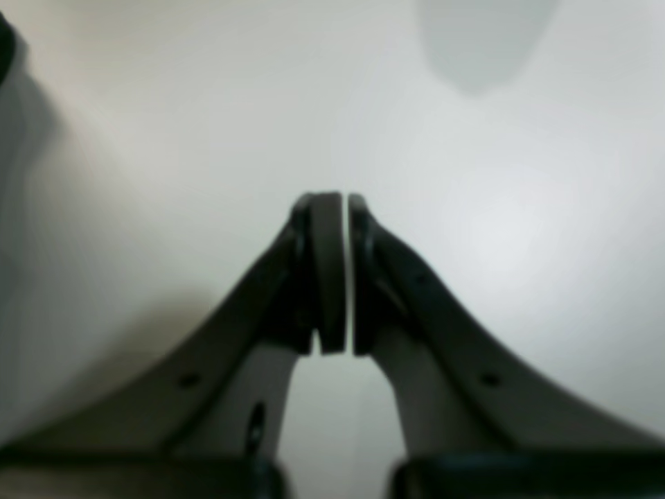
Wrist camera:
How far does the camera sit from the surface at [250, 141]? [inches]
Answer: Maybe 8.2 inches.
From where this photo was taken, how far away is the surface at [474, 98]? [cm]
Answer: Approximately 22.7 centimetres.
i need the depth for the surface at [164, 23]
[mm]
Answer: Maybe 221 millimetres.
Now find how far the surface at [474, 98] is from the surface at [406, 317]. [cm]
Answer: ~19.9 centimetres
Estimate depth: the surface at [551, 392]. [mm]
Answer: Around 54 millimetres.
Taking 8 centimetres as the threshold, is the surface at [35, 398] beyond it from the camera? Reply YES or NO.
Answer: YES.
